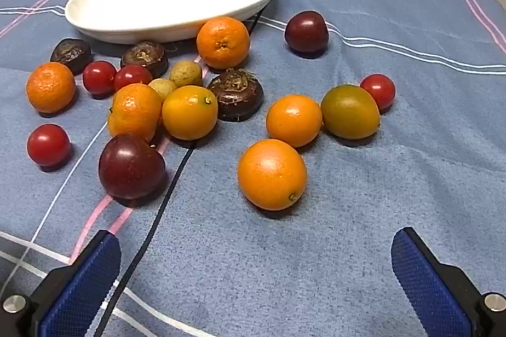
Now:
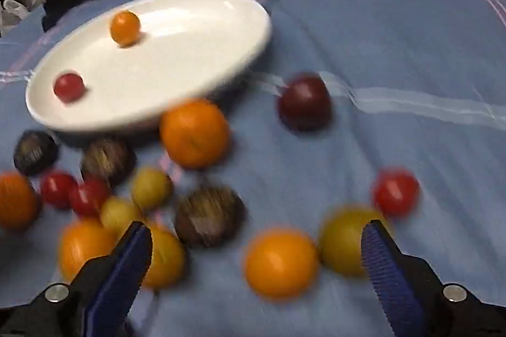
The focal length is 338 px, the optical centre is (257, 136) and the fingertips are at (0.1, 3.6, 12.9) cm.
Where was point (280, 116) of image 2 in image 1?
[286, 40]
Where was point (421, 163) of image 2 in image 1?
[396, 80]
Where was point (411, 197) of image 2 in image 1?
[388, 95]
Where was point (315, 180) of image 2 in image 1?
[314, 81]
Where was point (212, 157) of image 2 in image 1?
[237, 57]
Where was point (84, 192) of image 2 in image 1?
[129, 72]
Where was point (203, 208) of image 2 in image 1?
[233, 82]
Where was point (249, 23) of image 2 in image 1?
out of view
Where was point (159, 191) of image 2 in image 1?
[195, 74]
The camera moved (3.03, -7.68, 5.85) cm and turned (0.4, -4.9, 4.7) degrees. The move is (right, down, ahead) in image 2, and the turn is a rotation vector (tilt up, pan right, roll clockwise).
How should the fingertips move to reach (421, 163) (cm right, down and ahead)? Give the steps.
Same point in image 1: (396, 80)
Lens distortion: too large to triangulate
Depth ≈ 21.1 cm
Right of the camera ≈ 11.2 cm
Down from the camera ≈ 1.8 cm
Offset = (right, down, depth) − fingertips = (11.2, 1.8, 21.1) − (0.1, 3.6, 12.9) = (11.1, -1.8, 8.2) cm
If I closed now, would that point be between the fingertips? no
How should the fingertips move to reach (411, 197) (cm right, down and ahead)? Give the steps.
Same point in image 1: (388, 95)
Lens distortion: too large to triangulate
Depth ≈ 17.5 cm
Right of the camera ≈ 8.7 cm
Down from the camera ≈ 3.4 cm
Offset = (right, down, depth) − fingertips = (8.7, 3.4, 17.5) − (0.1, 3.6, 12.9) = (8.6, -0.2, 4.6) cm
If I closed now, would that point be between the fingertips? no
